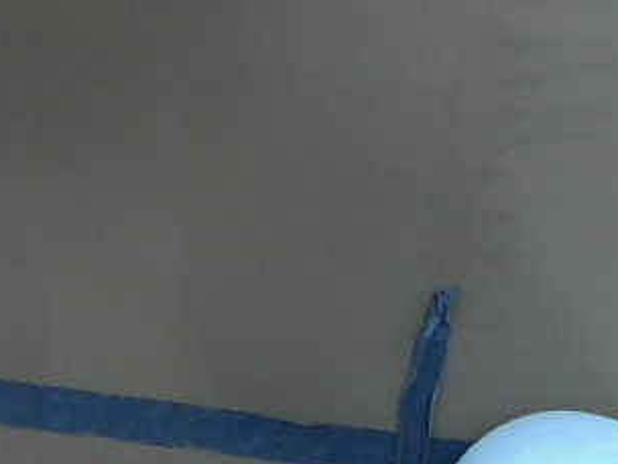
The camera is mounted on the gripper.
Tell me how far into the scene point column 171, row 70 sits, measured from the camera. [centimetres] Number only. 21.0
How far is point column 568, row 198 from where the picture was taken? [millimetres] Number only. 207
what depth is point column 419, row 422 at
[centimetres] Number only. 20.8
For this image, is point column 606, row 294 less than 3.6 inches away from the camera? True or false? False.
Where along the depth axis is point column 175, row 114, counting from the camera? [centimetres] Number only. 21.0
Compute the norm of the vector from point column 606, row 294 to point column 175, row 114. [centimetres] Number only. 10.3
